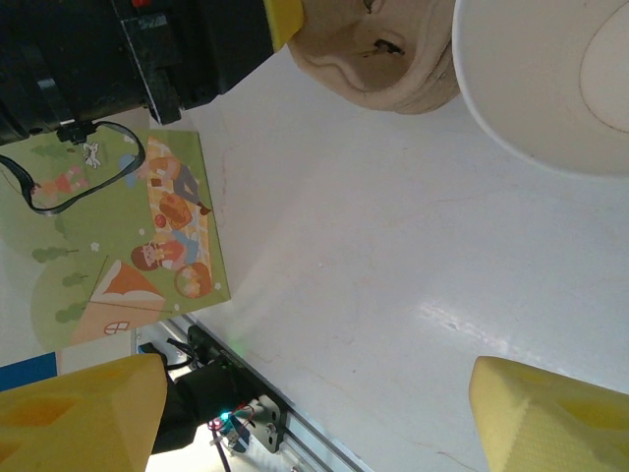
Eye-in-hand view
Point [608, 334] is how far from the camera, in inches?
Somewhere near 8.2 in.

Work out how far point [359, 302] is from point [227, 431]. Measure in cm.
Best guess: 27.8 cm.

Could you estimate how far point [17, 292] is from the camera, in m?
Close to 0.326 m.

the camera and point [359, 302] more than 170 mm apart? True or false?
true

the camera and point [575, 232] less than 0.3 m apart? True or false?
true

